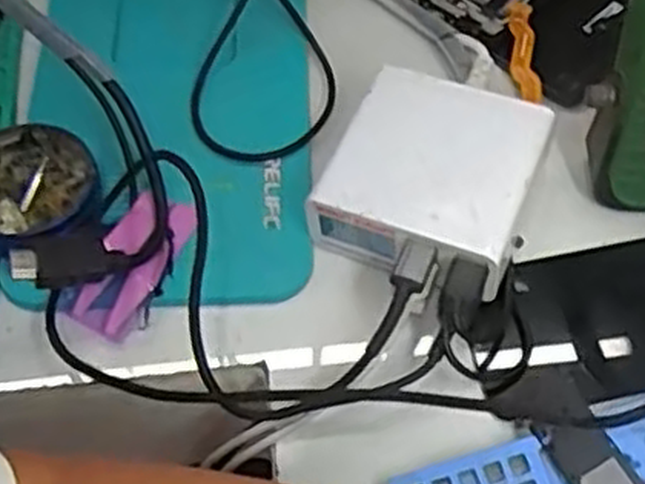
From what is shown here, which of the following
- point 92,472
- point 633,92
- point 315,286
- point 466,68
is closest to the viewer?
point 92,472

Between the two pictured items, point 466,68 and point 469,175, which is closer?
point 469,175

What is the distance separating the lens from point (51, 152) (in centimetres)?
43.7

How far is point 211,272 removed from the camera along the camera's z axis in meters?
0.41

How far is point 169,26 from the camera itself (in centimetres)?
49.8

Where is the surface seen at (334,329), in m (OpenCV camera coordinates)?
(0.005, 0.039, 0.422)

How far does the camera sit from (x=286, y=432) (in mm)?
383

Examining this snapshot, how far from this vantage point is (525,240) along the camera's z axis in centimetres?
42.0

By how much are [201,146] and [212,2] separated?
0.11 m

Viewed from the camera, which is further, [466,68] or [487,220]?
[466,68]

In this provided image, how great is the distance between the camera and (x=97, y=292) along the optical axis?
409 mm

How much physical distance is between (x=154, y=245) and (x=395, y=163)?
4.48 inches

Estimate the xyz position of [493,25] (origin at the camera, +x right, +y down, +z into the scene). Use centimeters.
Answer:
(9.2, -11.6, 48.4)

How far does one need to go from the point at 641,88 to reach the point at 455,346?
0.437 ft

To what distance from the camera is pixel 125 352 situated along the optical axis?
402 mm

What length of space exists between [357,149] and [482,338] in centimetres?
9.8

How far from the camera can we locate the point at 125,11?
51.1 cm

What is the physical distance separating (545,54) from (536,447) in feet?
0.70

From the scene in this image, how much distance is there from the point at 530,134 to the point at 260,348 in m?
0.15

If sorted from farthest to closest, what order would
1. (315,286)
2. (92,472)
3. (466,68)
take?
(466,68), (315,286), (92,472)

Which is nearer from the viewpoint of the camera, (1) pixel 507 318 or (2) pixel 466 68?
(1) pixel 507 318

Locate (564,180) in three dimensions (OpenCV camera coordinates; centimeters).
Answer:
(11.6, -3.0, 43.9)

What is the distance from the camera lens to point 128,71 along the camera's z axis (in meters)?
0.48
